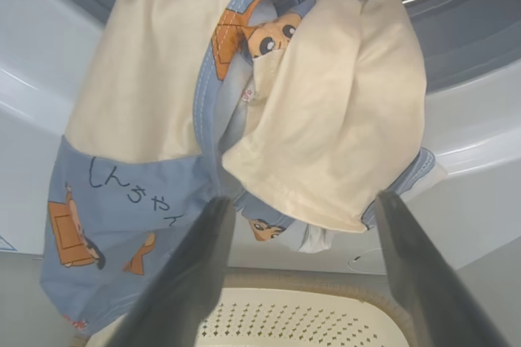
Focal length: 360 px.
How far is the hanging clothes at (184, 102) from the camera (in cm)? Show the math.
True span ≈ 21.0 cm
Edges: (59, 148), (409, 20)
Apparent span = √((409 − 59)² + (148 − 20)²) = 373 px
Distance from the camera = focal length × true span ÷ apparent span = 360 × 21.0 ÷ 373 = 20.3 cm
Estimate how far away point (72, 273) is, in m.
0.21
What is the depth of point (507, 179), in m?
0.29
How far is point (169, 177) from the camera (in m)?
0.19
